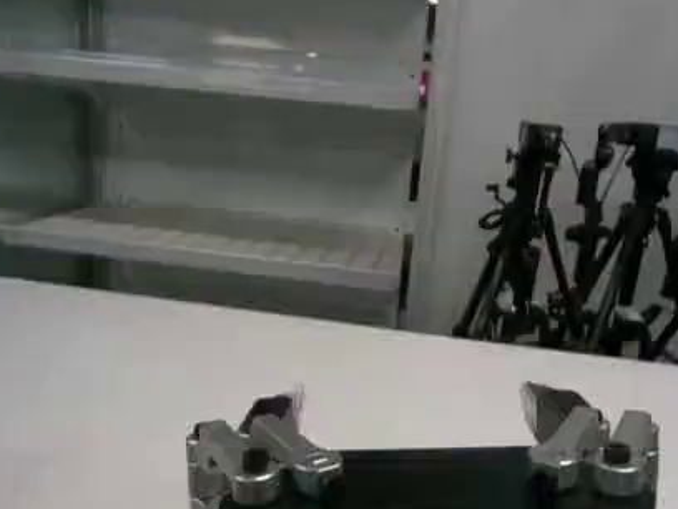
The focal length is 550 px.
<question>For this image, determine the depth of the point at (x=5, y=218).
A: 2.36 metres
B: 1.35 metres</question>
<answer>B</answer>
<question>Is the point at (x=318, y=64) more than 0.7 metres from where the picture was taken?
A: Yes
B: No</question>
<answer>A</answer>
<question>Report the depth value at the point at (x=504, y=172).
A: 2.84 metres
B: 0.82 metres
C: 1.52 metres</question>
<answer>C</answer>
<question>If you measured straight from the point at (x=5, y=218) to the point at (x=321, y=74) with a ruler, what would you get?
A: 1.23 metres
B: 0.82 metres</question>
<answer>B</answer>
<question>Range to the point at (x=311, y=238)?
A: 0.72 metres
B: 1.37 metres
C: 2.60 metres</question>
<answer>B</answer>
